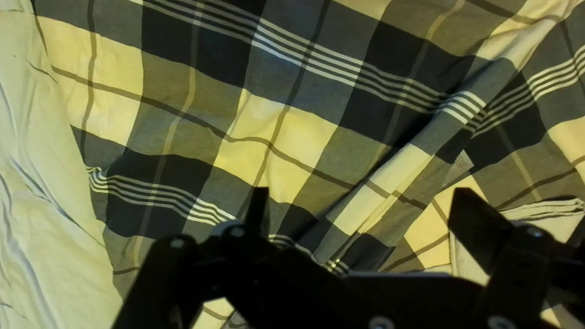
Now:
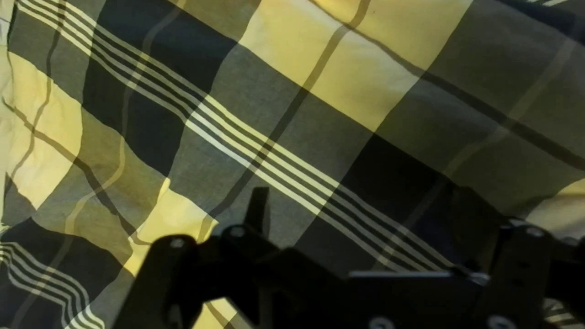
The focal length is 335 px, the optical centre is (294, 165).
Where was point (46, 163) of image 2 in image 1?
[114, 108]
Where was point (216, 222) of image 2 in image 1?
[293, 107]
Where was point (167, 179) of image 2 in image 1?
[244, 89]
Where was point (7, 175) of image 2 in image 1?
[76, 128]
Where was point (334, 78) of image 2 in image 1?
out of view
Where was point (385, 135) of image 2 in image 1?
[387, 21]
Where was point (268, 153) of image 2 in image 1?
[311, 52]
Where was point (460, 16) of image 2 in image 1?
out of view
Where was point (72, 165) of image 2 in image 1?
[141, 103]
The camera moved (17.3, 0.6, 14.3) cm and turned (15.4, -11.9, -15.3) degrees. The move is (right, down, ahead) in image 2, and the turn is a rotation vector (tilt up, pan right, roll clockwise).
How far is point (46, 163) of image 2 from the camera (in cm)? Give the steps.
Match in image 1: (114, 108)
Lens distortion: small
With the camera's turn undone = (114, 108) rotated by (-15.4, 11.9, 15.3) degrees = (206, 167)
Parallax in x = 206 - 46 = 160 px
Pixels from centre = 206 - 294 = -88 px
Depth = (focal length * move right - pixels from centre * move ahead) / parallax = (335 * 17.3 - (-88) * 14.3) / 160 = (5795.5 - (-1258.4)) / 160 = 7053.9 / 160 = 44.1 cm
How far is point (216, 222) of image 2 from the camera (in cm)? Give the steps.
Match in image 1: (293, 107)
Lens distortion: small
With the camera's turn undone = (293, 107) rotated by (-15.4, 11.9, 15.3) degrees = (366, 208)
Parallax in x = 366 - 216 = 150 px
Pixels from centre = 366 - 294 = 72 px
Depth = (focal length * move right - pixels from centre * move ahead) / parallax = (335 * 17.3 - 72 * 14.3) / 150 = (5795.5 - 1029.6) / 150 = 4765.9 / 150 = 31.8 cm
